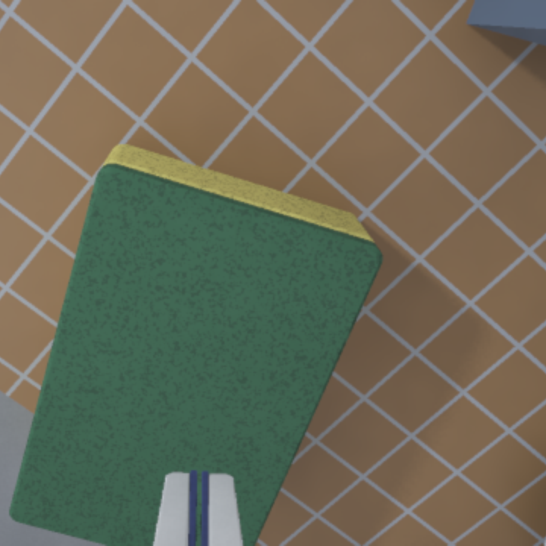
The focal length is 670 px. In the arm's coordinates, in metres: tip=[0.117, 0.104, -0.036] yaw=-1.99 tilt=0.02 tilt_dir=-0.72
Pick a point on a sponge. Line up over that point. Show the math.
Sponge: pixel (187, 346)
Spot straight below the gripper: (199, 415)
Gap right in the image ≈ -0.003 m
Gap up in the image ≈ 0.018 m
Image right, in the arm's axes = (cos(yaw), sin(yaw)) = (cos(-1.99), sin(-1.99)) = (-0.407, -0.913)
Image up, in the arm's axes = (-sin(yaw), cos(yaw)) = (0.913, -0.407)
Move = gap right × image right + gap up × image up = -0.003 × (-0.407, -0.913) + 0.018 × (0.913, -0.407) = (0.018, -0.005) m
Target = tip + move = (0.117, 0.104) + (0.018, -0.005) = (0.135, 0.099) m
Distance to move = √(0.018² + (-0.005)²) = 0.019 m
Lined up before the move (within 0.02 m)? 0.019 < 0.02, so yes
